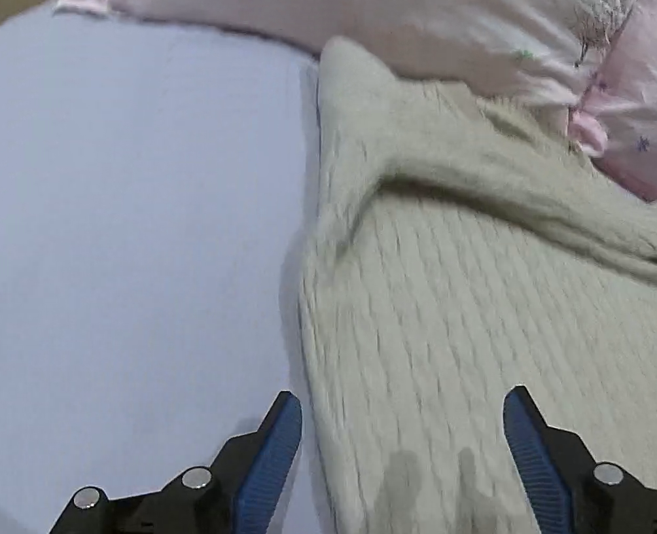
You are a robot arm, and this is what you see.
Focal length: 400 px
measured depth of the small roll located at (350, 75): Not visible.
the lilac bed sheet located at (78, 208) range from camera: 16.7 cm.
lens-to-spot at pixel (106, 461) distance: 11.2 cm.
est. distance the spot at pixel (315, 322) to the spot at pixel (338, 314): 1.2 cm.
